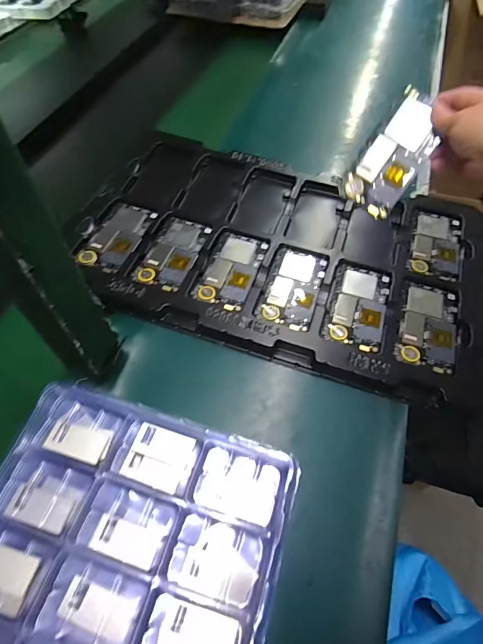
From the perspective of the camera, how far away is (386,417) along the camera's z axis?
408mm

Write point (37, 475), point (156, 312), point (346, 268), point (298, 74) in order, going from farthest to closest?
1. point (298, 74)
2. point (346, 268)
3. point (156, 312)
4. point (37, 475)

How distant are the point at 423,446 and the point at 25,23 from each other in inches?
51.38

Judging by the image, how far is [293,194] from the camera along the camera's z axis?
57.0cm

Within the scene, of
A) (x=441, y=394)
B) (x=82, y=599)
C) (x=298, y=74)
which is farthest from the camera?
(x=298, y=74)

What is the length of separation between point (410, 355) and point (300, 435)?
0.156 metres

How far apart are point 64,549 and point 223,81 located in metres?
0.845

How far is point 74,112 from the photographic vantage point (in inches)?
31.95

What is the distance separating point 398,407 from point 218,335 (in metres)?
0.215

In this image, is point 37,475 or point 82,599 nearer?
point 82,599

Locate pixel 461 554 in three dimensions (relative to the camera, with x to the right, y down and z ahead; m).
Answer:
(0.591, 0.624, 1.017)

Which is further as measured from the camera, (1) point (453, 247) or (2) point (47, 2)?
(2) point (47, 2)

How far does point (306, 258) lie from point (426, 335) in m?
0.177

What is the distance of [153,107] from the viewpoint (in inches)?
36.66

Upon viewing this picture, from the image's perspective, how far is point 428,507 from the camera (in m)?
1.090

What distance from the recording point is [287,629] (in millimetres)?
301

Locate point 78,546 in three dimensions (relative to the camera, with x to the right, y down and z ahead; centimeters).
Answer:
(-10.7, 14.7, 24.8)

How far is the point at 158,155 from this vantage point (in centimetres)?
61.5

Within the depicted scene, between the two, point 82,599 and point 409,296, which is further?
point 409,296

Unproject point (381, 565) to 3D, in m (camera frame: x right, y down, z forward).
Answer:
(0.120, 0.209, 0.325)

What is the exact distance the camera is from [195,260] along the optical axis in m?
0.501

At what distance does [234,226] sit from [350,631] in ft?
1.514

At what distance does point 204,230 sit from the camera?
532 millimetres
